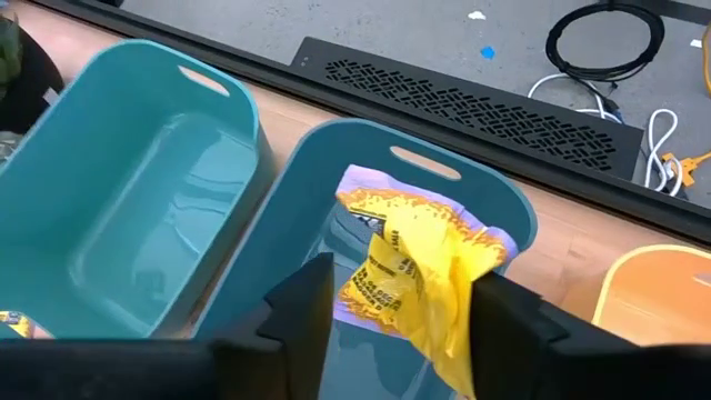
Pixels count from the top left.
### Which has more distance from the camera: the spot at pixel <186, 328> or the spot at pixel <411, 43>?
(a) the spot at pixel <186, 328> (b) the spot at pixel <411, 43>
(b)

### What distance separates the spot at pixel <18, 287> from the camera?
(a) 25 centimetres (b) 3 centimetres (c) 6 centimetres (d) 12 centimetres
(a)

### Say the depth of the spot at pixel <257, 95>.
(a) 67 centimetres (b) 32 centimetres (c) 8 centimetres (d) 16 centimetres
(b)

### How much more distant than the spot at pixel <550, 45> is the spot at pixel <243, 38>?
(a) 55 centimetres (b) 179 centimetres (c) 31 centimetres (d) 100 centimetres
(c)

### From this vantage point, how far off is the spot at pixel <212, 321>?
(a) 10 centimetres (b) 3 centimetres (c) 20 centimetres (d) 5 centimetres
(c)

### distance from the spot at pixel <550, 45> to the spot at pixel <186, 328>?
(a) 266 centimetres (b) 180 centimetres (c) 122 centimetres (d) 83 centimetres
(c)

